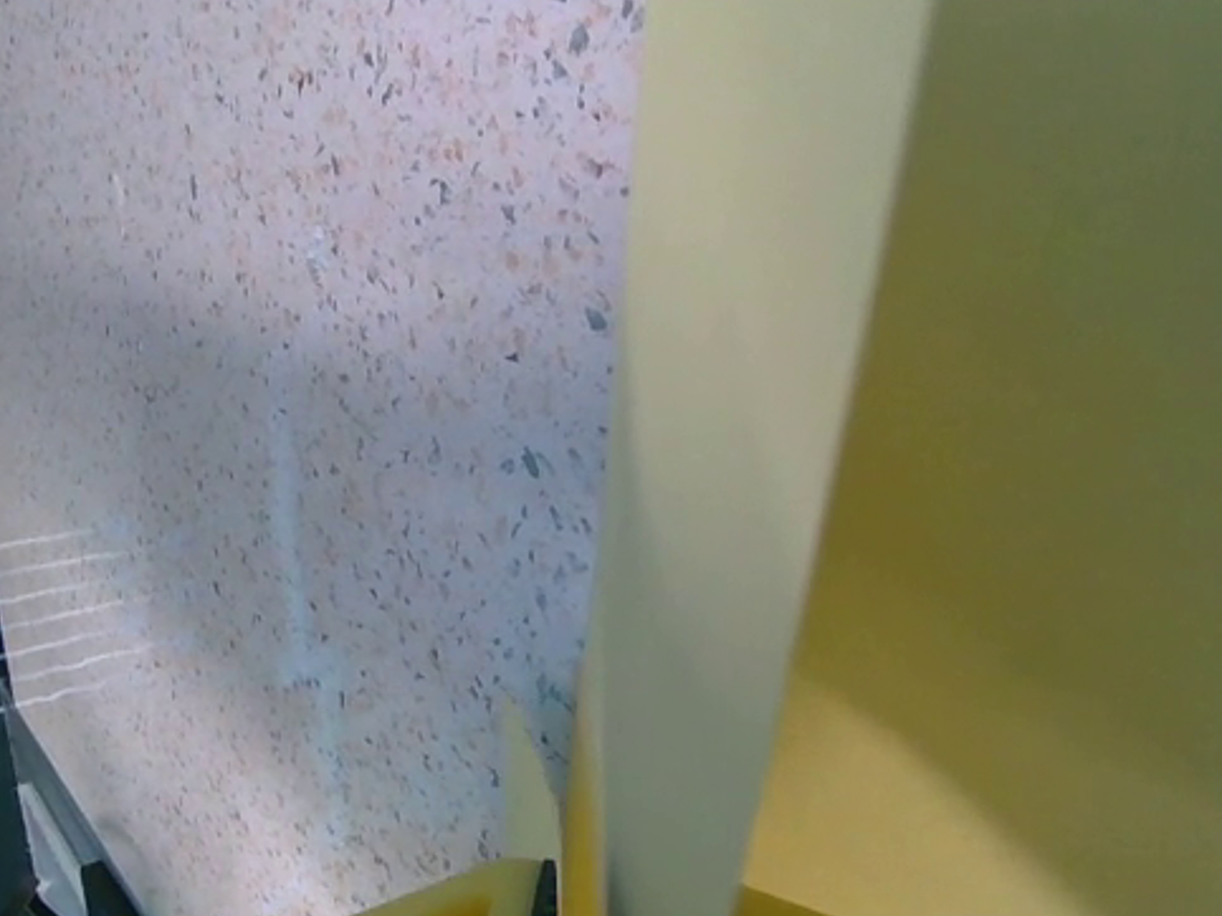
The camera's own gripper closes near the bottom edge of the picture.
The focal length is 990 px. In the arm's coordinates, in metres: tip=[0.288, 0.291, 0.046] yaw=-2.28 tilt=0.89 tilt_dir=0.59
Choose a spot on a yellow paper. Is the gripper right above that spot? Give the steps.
Yellow paper: at (1076, 762)
Where the gripper would land: (785, 802)
Gap right in the image ~ 0.029 m
Gap up in the image ~ 0.015 m
Image right, in the arm's axes = (cos(yaw), sin(yaw)) = (cos(-2.28), sin(-2.28)) = (-0.651, -0.759)
Image up, in the arm's axes = (-sin(yaw), cos(yaw)) = (0.759, -0.651)
Move = gap right * image right + gap up * image up = 0.029 * (-0.651, -0.759) + 0.015 * (0.759, -0.651) = (-0.007, -0.032) m
Goal = tip + move = (0.288, 0.291) + (-0.007, -0.032) = (0.281, 0.259) m
Distance to move = sqrt((-0.007)**2 + (-0.032)**2) = 0.033 m
Lined up (within 0.02 m)? 0.033 >= 0.02, so no
